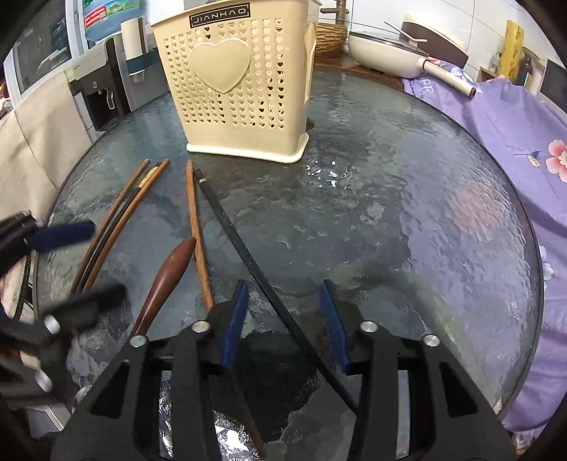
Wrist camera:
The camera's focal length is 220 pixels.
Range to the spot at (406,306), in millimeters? 121
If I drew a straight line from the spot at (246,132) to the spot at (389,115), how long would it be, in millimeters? 260
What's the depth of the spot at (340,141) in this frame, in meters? 0.232
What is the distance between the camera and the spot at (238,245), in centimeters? 15.0
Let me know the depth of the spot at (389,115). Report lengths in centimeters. 29.9
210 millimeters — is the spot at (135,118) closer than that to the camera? no
